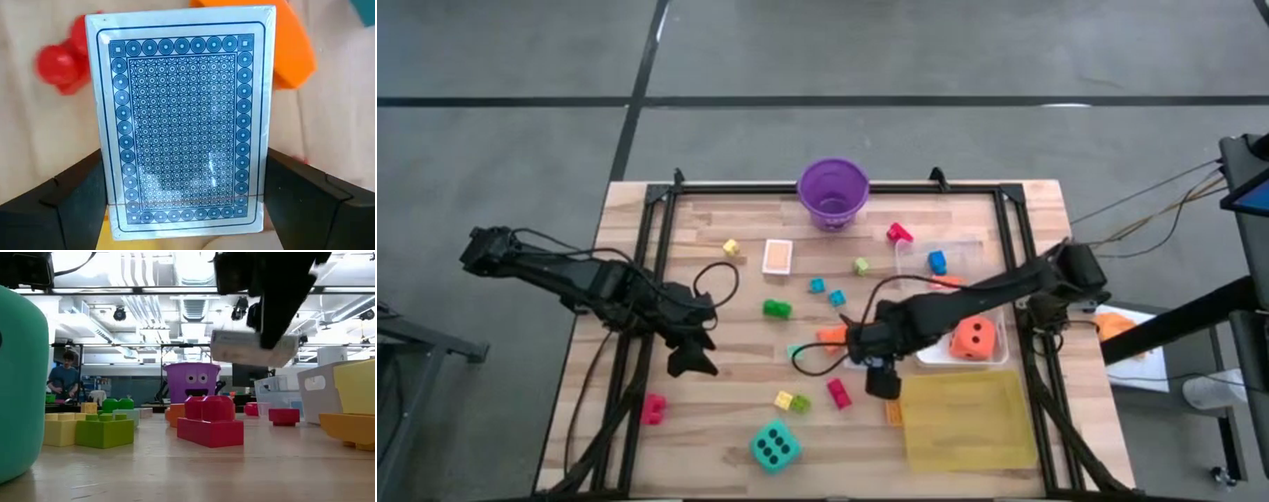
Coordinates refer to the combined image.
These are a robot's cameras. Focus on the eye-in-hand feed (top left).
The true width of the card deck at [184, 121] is 2.5 inches.
